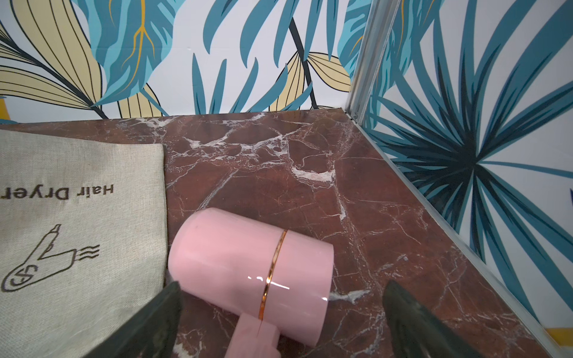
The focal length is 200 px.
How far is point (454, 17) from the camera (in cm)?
27.0
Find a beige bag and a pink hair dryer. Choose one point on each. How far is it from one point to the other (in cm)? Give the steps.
Beige bag: at (84, 226), depth ≈ 22.0 cm
Pink hair dryer: at (257, 269), depth ≈ 13.4 cm
Gap across the image ≈ 20.0 cm
Depth gap = 22.0 − 13.4 = 8.6 cm
Total distance = √(gap across the image² + depth gap²) = √(20.0² + 8.6²) = 21.8 cm
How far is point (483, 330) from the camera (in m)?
0.172
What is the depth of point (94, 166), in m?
0.264
